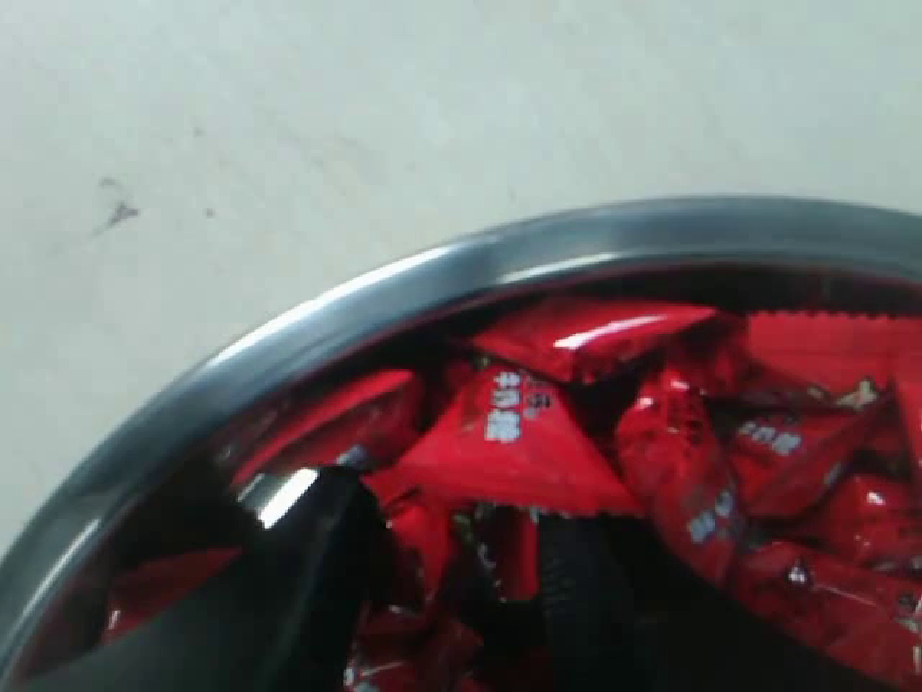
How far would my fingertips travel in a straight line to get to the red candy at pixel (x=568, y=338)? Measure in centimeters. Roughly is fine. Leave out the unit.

4

